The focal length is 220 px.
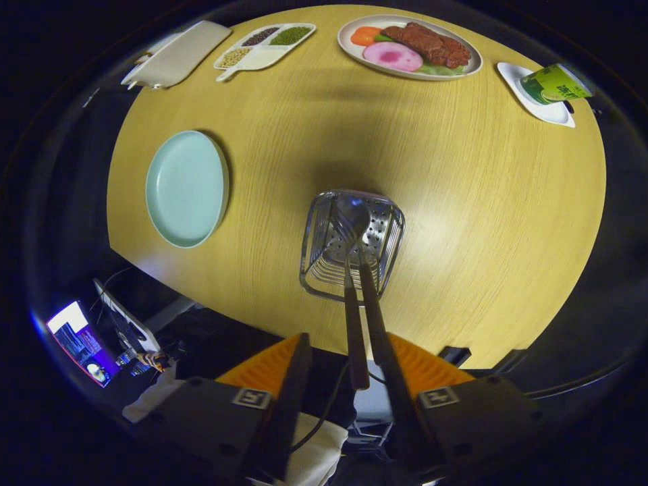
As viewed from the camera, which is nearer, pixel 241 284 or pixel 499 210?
pixel 499 210

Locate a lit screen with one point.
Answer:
[76, 337]

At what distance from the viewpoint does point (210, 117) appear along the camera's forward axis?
0.888 feet

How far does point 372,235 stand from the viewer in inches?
10.34

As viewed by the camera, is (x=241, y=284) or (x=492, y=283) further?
(x=241, y=284)

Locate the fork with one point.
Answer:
[375, 314]

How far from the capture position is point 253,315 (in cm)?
37.0

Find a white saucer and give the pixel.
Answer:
(524,93)

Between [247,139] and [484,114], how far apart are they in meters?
0.321

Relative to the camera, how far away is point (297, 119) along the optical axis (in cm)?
24.4

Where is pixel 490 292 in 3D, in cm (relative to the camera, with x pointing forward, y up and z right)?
(24.9, -8.2, 24.1)

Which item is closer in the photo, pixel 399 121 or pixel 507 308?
pixel 399 121

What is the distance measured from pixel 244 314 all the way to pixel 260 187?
10.22 inches

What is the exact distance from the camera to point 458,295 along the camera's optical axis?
263 mm

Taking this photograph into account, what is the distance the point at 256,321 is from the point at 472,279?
0.369 metres

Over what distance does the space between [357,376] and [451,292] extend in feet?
0.756

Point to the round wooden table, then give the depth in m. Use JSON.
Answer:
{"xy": [464, 202], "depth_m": 0.224}

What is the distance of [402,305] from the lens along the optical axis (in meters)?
0.290

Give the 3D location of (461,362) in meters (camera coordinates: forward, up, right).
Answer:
(0.295, -0.255, 0.249)

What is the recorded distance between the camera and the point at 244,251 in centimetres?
32.2

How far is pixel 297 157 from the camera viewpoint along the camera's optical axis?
260mm

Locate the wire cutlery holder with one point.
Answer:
[352, 246]

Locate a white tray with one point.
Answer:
(177, 55)
